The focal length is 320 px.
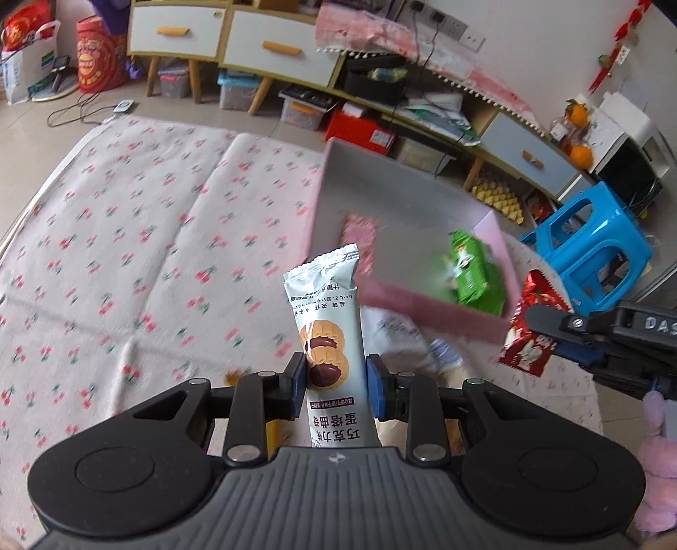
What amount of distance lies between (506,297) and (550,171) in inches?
40.09

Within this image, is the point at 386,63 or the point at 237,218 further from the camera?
the point at 386,63

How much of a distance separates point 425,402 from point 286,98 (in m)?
1.085

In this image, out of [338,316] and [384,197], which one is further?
[384,197]

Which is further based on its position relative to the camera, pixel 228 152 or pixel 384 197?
pixel 384 197

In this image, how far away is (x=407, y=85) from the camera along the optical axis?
2.962 feet

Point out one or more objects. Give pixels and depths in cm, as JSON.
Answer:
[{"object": "cherry-print blanket", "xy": [127, 254], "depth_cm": 23.3}]

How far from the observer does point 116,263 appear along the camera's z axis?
8.83 inches

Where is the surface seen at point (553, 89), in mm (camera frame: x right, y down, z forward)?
(921, -837, 892)

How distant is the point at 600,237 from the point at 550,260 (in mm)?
205

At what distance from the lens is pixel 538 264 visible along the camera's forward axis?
18.36 inches

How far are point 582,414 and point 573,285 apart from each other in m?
0.713

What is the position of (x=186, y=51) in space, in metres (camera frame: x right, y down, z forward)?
(-0.492, -0.778, 0.733)

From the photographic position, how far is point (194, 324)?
225 millimetres

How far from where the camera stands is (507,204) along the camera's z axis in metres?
1.187

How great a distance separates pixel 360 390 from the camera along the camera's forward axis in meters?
0.134

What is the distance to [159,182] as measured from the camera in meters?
0.285

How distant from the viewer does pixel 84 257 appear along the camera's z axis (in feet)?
0.703
